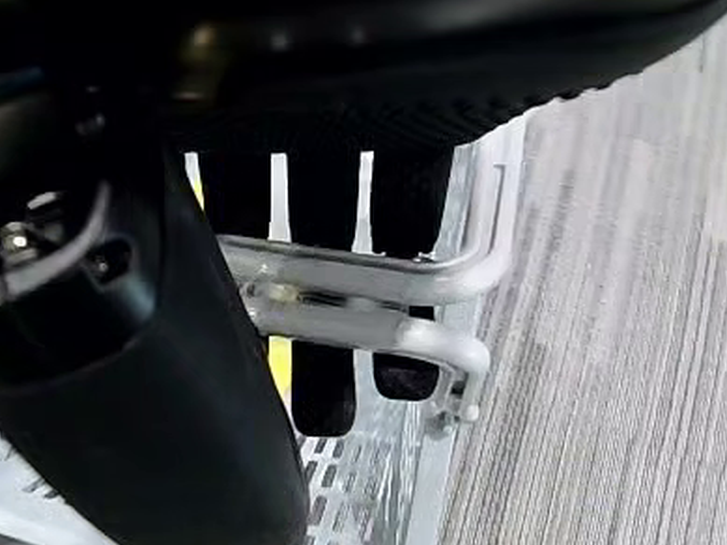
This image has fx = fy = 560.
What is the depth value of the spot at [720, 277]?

30.6 in

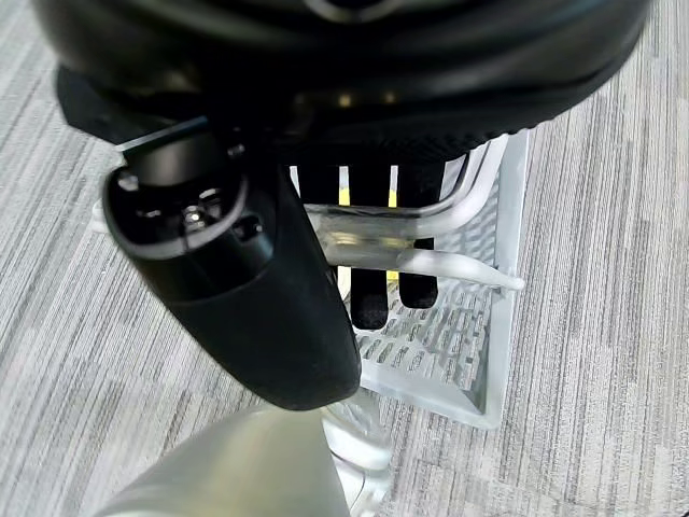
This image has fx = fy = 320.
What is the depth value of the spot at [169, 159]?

2.0 in

